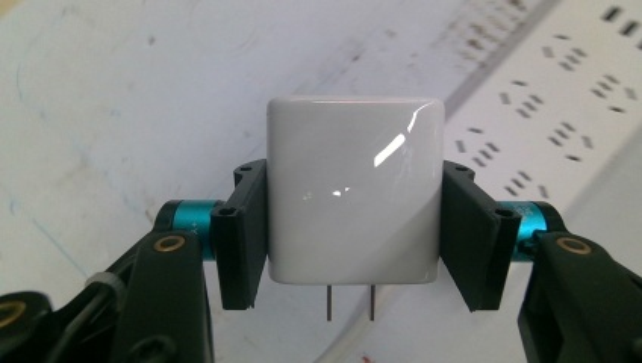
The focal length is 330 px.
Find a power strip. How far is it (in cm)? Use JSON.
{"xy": [562, 114], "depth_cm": 19.9}
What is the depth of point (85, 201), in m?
0.223
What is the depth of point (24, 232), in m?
0.220
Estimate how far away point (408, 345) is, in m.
0.209
